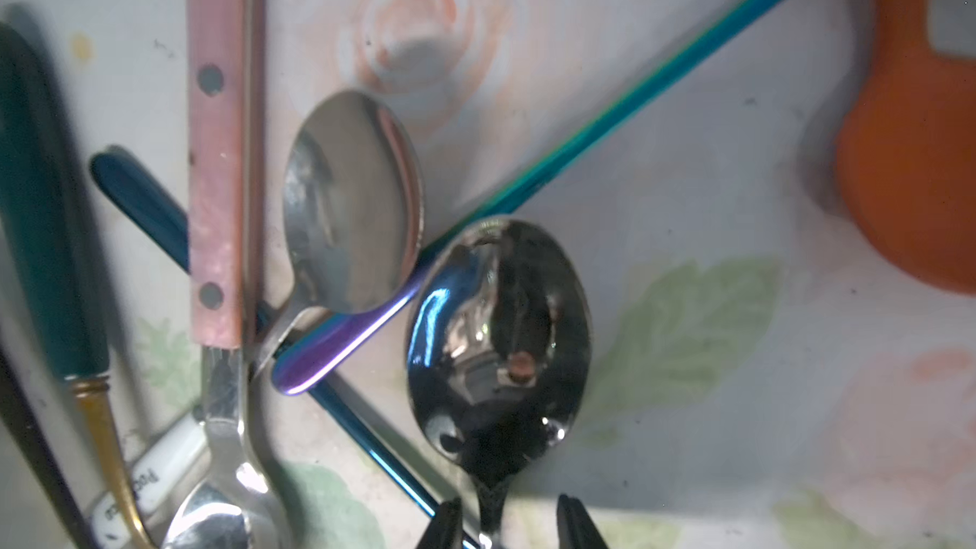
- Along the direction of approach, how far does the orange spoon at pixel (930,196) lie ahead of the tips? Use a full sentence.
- Moving straight along its axis, the tool tip reaches the level of the orange spoon at pixel (930,196) after 0.7 inches.
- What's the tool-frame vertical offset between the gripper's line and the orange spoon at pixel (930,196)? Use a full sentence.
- To bring the jaws onto the orange spoon at pixel (930,196) vertically in the wrist view, the gripper should travel 2.9 inches up.
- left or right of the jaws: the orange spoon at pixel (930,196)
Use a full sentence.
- Aligning the TCP with the orange spoon at pixel (930,196) requires a shift to the right.
